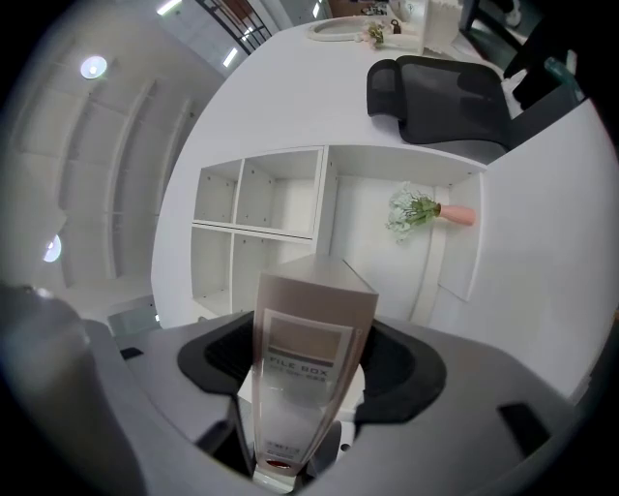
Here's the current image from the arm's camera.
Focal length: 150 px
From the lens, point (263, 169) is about 0.59 metres away.
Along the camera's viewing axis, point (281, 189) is 0.72 metres out.
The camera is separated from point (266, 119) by 0.73 metres.
